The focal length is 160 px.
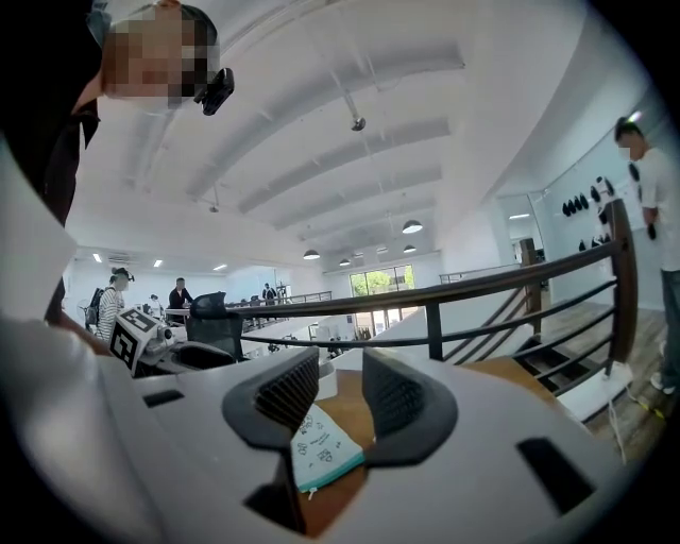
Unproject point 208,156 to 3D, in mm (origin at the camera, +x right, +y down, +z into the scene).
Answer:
(-2457, -2098, 2141)

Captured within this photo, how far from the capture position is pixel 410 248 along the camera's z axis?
5412mm

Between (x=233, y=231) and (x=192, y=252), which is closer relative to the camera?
(x=192, y=252)

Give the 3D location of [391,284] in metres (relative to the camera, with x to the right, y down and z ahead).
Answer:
(1.901, 0.597, 5.623)

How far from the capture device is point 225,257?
4199 millimetres

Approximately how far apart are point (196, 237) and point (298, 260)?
11.530 feet

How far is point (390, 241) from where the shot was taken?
583.4 centimetres

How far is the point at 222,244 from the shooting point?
4076 mm

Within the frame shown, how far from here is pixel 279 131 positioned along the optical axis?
2.01m

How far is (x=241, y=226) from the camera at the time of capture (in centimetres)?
450.7

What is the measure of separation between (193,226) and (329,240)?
453.6cm

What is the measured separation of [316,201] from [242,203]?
2158mm

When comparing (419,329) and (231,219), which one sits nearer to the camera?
(419,329)

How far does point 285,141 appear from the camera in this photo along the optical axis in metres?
2.43

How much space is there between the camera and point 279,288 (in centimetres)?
529.3

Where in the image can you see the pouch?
[324, 452]

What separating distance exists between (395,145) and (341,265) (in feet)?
13.92

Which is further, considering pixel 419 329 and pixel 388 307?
pixel 419 329
